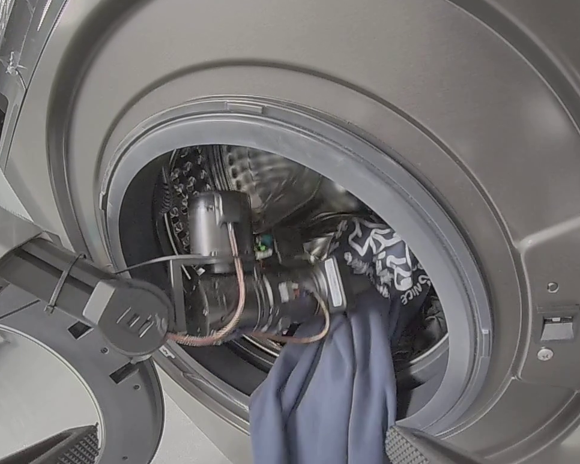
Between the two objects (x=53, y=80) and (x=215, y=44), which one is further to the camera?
(x=53, y=80)

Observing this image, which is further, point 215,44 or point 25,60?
point 25,60

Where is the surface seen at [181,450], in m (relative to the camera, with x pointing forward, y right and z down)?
(0.670, -0.274, 0.581)

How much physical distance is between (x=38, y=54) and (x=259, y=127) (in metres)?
0.179

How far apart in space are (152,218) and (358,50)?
245mm

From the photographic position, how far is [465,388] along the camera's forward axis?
163 millimetres

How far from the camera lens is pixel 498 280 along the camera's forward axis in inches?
5.18

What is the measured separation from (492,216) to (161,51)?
0.174 meters

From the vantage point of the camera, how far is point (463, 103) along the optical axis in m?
0.107

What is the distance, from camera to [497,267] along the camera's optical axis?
0.130m

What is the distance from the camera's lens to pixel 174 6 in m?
0.126

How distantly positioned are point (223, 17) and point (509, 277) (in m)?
0.170

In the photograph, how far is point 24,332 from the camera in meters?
0.253

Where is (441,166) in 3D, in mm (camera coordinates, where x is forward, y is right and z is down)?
(123, 61, -27)

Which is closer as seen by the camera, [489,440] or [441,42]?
[441,42]

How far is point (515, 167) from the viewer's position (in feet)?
0.356

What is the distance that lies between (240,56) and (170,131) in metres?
0.059

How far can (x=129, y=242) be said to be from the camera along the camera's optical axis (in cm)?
26.0

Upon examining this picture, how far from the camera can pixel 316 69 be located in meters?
0.124

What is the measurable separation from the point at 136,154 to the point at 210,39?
3.56 inches

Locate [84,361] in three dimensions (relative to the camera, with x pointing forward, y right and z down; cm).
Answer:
(28.7, -23.3, 14.5)

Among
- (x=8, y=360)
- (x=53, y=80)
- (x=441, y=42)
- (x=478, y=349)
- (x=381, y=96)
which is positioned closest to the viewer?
(x=441, y=42)

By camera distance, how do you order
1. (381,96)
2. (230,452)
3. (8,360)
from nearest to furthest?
(381,96)
(8,360)
(230,452)
